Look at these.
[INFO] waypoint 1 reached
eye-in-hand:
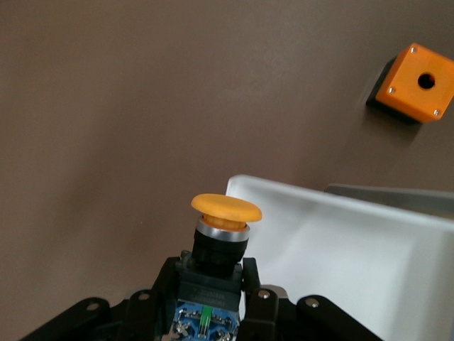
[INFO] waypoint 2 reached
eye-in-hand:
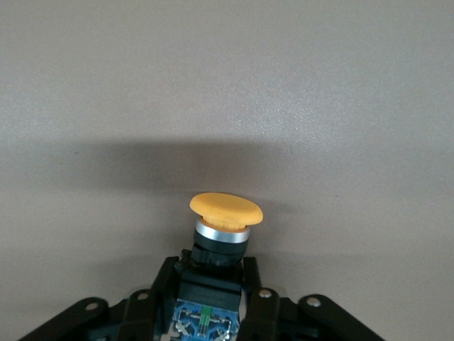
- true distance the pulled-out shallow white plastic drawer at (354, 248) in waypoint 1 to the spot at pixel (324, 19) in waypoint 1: 36.1 centimetres
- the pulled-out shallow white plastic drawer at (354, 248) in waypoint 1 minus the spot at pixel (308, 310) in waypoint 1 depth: 10.3 centimetres
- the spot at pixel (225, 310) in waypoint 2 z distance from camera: 14.0 centimetres
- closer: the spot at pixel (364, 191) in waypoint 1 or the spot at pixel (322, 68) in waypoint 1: the spot at pixel (364, 191) in waypoint 1
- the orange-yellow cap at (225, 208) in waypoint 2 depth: 14.3 centimetres
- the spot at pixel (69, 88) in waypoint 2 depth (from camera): 15.4 centimetres
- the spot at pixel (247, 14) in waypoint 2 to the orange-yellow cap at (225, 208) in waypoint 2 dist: 10.4 centimetres
